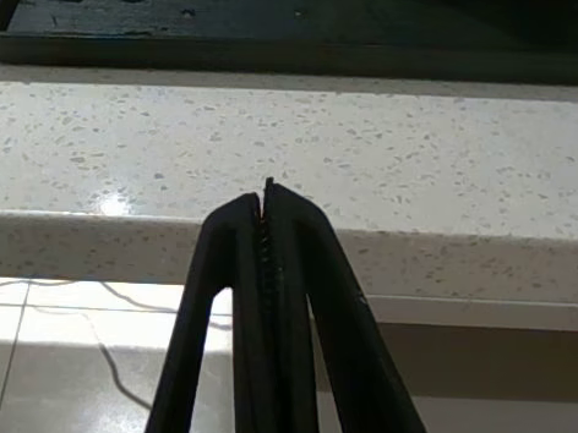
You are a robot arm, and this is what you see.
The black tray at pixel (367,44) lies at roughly 35.4 cm from the camera.
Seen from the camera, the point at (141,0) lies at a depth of 39.5 cm.
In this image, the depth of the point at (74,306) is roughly 118.5 cm.
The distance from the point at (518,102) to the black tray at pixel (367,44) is 7.1 cm.
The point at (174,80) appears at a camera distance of 34.9 cm.
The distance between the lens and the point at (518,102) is 36.3 cm.
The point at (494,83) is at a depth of 37.1 cm.
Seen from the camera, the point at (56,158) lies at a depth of 30.8 cm.
